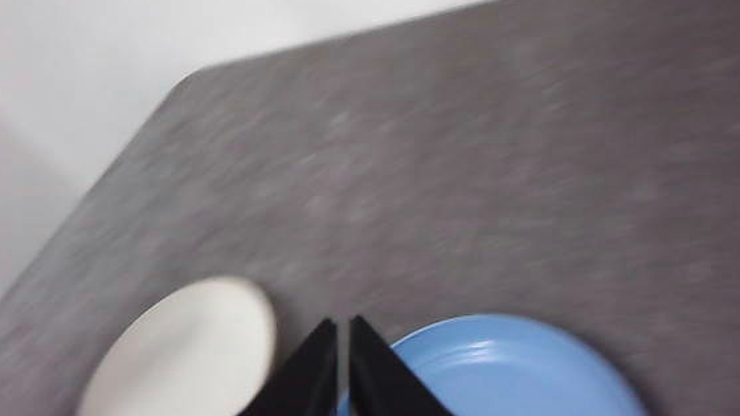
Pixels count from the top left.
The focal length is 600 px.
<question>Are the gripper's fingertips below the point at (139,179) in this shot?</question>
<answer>Yes.</answer>
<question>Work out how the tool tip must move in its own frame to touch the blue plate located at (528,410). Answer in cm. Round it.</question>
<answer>It's 12 centimetres to the right, 19 centimetres down and 20 centimetres forward in the gripper's frame.</answer>
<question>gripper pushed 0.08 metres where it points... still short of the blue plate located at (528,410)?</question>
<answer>Yes</answer>
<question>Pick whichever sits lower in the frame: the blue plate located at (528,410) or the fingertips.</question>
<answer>The blue plate located at (528,410) is lower in the frame.</answer>
